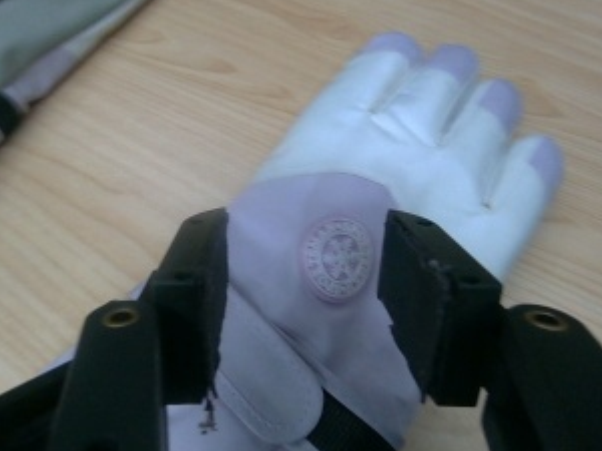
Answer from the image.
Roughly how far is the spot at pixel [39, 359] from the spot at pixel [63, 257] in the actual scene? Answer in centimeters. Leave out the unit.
4.4
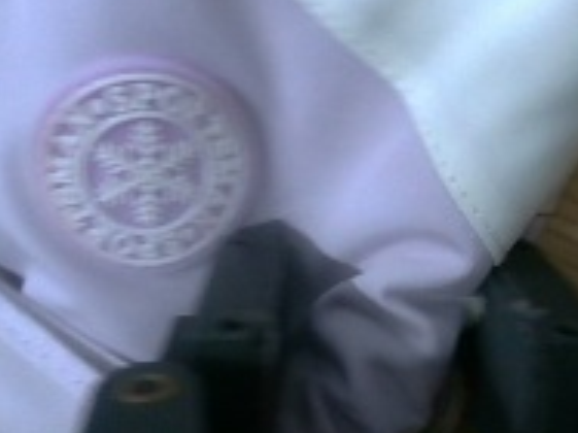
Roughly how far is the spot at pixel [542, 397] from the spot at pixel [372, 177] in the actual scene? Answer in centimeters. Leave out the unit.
3.4
